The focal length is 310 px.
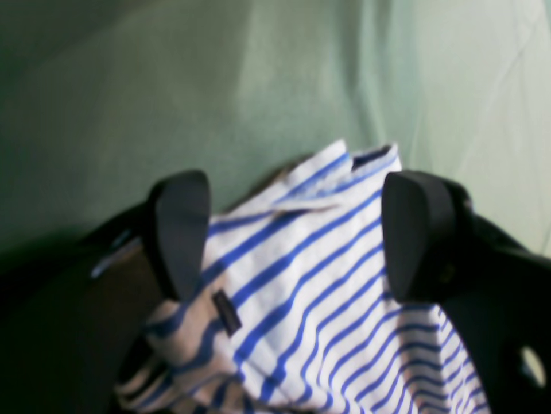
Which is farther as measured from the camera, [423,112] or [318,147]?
[423,112]

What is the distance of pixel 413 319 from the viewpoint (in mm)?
217

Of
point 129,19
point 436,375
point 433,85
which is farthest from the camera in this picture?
point 433,85

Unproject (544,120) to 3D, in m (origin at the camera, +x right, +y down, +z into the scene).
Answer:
(0.395, -0.127, 0.425)

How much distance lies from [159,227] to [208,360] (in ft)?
0.224

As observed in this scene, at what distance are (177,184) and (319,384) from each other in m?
0.133

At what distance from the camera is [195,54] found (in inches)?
6.61

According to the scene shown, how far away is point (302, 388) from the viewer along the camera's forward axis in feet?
0.474

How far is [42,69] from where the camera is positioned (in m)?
0.135

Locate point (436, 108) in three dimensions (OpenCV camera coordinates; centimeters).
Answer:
(15.1, -9.2, 28.2)

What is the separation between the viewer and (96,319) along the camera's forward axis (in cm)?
6.7

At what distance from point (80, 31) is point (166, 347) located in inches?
5.40

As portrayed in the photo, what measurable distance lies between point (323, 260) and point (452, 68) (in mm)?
258

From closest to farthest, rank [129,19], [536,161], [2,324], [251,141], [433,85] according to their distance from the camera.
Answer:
[2,324]
[129,19]
[251,141]
[433,85]
[536,161]

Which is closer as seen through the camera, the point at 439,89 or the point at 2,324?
the point at 2,324

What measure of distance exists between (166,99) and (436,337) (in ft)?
0.773

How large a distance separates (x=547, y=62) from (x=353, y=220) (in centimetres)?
49.6

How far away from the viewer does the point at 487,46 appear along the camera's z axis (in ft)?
1.105

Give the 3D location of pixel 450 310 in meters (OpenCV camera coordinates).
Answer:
(0.046, 0.027, 0.078)

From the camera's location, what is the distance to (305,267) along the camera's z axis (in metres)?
0.164

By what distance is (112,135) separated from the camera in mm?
148

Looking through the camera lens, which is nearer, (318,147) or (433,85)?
(318,147)

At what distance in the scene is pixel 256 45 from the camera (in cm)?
18.7
